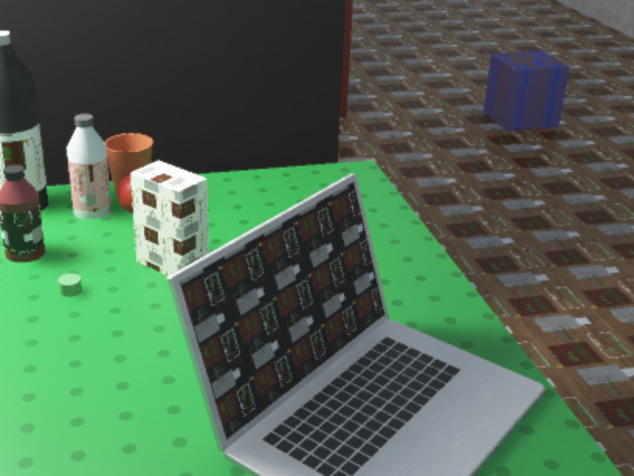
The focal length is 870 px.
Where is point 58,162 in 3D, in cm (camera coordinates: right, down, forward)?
(-56.3, -16.5, 184.8)

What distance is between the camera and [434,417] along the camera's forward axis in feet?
3.43

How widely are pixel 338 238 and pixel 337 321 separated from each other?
0.357ft

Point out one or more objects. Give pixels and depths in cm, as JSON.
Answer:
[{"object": "bottle", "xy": [20, 217], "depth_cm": 130.1}, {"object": "box", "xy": [169, 217], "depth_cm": 126.3}, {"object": "cup", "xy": [127, 160], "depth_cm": 150.1}]

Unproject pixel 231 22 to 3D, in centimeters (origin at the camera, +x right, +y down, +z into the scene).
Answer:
(-17.9, -45.2, 180.3)

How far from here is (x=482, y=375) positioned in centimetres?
112.0

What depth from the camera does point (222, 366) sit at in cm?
97.4

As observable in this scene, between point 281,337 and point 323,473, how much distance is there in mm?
175

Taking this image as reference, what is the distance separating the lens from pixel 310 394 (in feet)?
3.52

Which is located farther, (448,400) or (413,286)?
(413,286)

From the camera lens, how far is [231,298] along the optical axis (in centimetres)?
98.5

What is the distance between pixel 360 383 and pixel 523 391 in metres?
0.20

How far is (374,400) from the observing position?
41.95 inches

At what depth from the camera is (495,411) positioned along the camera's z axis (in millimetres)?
1061

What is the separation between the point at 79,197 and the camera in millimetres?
1453

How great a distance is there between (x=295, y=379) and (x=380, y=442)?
13.5 cm
